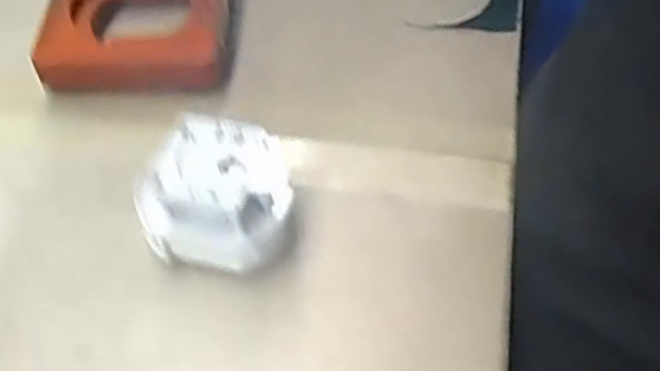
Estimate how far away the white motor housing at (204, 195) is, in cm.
35.2
